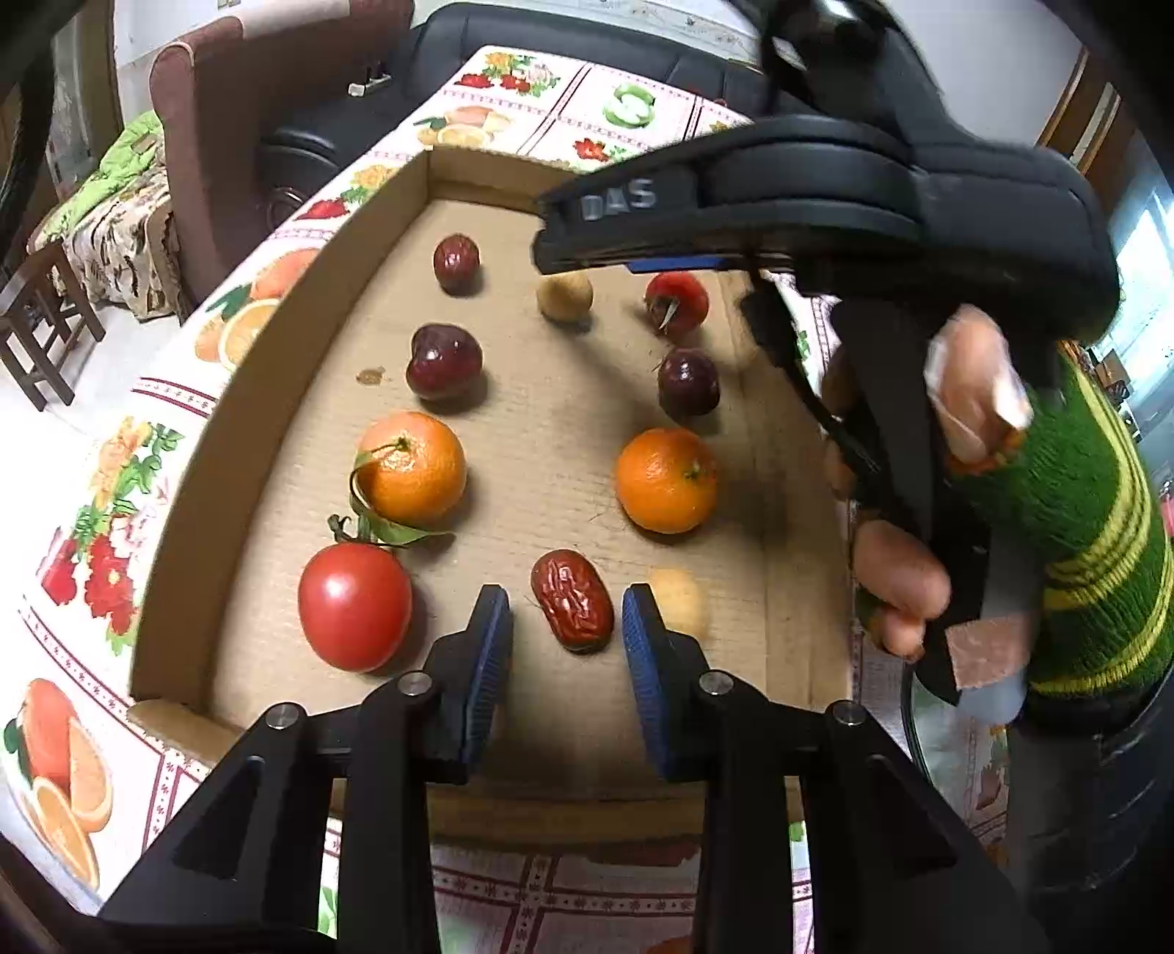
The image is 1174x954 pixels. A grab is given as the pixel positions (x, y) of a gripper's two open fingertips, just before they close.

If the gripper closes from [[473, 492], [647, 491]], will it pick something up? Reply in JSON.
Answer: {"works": false, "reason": "finger_hits_object"}

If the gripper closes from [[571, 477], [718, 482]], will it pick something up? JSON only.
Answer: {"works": true}

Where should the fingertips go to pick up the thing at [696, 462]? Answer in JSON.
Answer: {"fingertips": [[594, 444], [712, 554]]}

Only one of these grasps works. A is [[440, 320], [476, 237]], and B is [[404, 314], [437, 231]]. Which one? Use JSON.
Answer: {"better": "A", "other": "slips"}

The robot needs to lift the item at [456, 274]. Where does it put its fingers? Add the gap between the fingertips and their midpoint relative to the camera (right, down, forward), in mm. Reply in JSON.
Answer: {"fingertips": [[413, 268], [497, 278]], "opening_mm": 42, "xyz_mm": [-52, -99, 195]}

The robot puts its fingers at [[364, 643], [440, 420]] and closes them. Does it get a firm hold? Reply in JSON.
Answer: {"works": false, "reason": "finger_hits_object"}

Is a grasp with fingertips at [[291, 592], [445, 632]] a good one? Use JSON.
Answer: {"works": true}

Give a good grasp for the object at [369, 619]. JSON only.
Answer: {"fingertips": [[310, 525], [462, 576]]}

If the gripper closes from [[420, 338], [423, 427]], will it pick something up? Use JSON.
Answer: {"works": true}

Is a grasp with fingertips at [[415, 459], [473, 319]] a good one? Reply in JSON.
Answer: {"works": false, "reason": "blocked"}

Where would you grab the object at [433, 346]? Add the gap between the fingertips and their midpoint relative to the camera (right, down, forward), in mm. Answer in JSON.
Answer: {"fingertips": [[379, 381], [509, 380]], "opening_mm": 50, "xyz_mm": [-45, -38, 163]}

